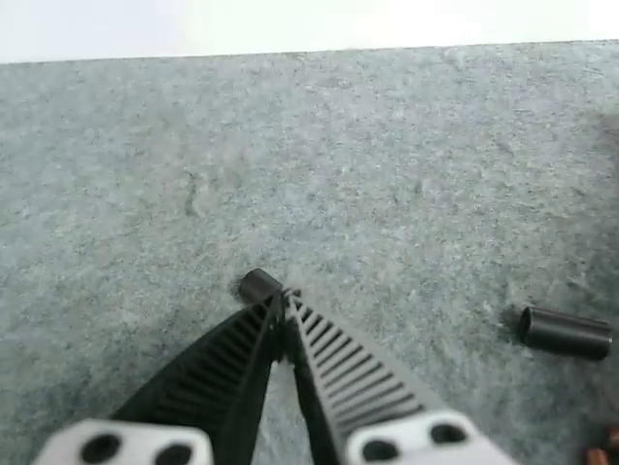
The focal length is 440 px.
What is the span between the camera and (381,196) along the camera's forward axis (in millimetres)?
275

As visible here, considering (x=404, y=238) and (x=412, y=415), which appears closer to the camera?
(x=412, y=415)

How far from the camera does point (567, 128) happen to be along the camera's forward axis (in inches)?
12.40

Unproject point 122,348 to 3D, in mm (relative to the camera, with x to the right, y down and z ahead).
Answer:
(-89, 56, 210)

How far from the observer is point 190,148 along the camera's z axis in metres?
0.317

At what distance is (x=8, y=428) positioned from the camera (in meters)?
0.187

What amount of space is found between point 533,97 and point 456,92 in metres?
0.058

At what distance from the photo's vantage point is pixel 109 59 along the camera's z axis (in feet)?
1.374

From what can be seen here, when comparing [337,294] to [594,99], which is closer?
[337,294]

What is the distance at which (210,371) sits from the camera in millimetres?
95

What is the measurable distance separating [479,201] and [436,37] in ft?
0.702

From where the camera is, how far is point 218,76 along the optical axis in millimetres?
387

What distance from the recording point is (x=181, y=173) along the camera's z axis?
0.979ft

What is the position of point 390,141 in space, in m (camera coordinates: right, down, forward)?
(0.058, -0.065, 0.314)

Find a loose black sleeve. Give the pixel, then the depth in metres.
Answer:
[258,285], 0.215 metres

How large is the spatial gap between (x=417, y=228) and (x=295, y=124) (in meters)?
0.134

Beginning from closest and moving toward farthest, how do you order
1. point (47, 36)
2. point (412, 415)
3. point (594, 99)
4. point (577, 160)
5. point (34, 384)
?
point (412, 415) → point (34, 384) → point (577, 160) → point (594, 99) → point (47, 36)

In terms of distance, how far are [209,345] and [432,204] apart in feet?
0.648
